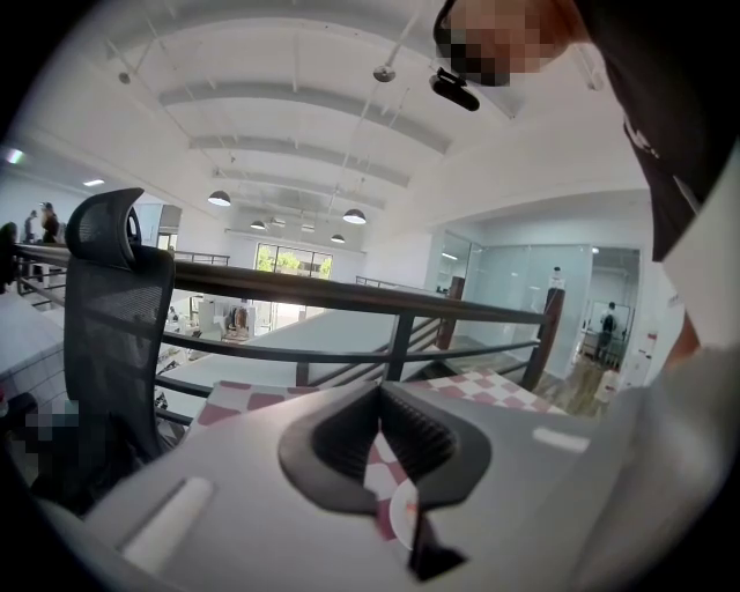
(1) Depth reading at the spot at (428, 257)?
Solution: 3.42 m
(2) Depth reading at the spot at (214, 268)?
Solution: 0.36 m
(3) Depth reading at the spot at (319, 260)?
Solution: 5.63 m
(4) Depth reading at the spot at (235, 340)?
Solution: 5.09 m
(5) Depth reading at the spot at (429, 280)?
Solution: 3.51 m
(6) Depth reading at the spot at (472, 333)?
Solution: 4.00 m
(7) Give me the range from the camera to the spot at (483, 266).
Solution: 3.87 m
